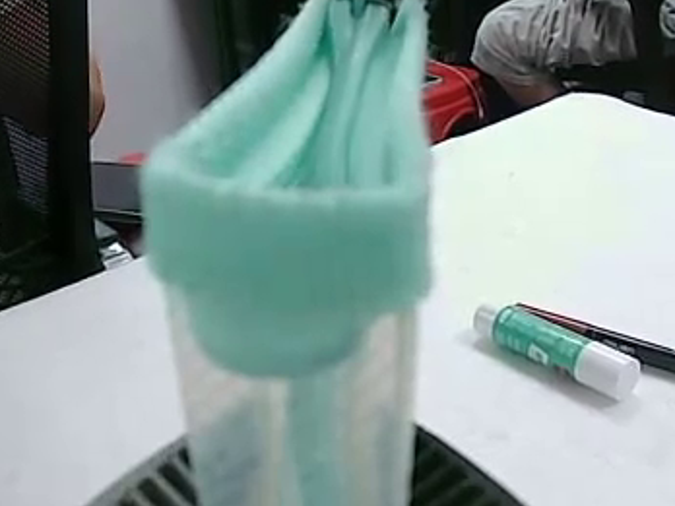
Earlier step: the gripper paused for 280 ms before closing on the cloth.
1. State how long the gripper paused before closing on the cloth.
280 ms
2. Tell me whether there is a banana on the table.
No, there is no banana on the table.
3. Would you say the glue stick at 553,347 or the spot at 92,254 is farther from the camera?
The spot at 92,254 is deeper.
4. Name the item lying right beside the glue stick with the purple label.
A dark pen or pencil; the glue stick's label is green, though.
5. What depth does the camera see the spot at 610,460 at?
Close to 344 mm.
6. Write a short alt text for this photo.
A mint-green cloth is draped into a clear container on a white table, with some stationery off to the right.
